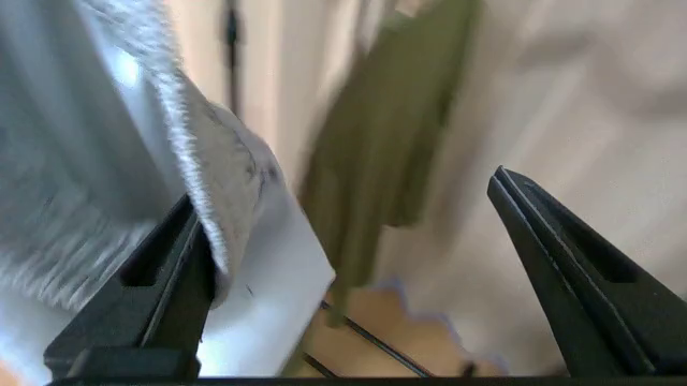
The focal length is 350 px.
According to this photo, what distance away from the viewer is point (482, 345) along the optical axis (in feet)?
3.38

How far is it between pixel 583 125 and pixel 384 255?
694mm

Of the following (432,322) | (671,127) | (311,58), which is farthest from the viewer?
(432,322)

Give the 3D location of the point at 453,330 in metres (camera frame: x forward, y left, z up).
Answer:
(1.059, -0.342, -0.424)

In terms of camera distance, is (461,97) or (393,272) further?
(393,272)

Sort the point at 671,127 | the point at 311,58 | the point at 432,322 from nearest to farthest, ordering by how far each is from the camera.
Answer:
the point at 671,127 < the point at 311,58 < the point at 432,322

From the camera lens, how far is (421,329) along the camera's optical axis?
1.04m

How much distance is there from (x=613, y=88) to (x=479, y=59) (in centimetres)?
21.3

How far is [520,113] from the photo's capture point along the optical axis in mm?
656

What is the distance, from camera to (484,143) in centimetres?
73.6

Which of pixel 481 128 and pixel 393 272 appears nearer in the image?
pixel 481 128

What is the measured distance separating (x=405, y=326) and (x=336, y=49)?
0.79 m

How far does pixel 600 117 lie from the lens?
1.917 feet

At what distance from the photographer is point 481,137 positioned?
2.394 ft

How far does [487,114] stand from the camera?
2.265 ft

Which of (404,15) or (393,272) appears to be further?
(393,272)

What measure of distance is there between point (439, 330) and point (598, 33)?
0.85m

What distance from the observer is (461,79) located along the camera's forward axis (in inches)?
26.39

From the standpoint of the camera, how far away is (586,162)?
2.097 ft

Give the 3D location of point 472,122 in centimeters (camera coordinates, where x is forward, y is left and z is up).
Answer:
(71.5, -27.0, 14.2)

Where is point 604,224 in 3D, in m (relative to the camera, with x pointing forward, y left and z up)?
(0.683, -0.521, -0.065)

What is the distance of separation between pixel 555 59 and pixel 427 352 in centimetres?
82.0

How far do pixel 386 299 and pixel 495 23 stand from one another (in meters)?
0.81
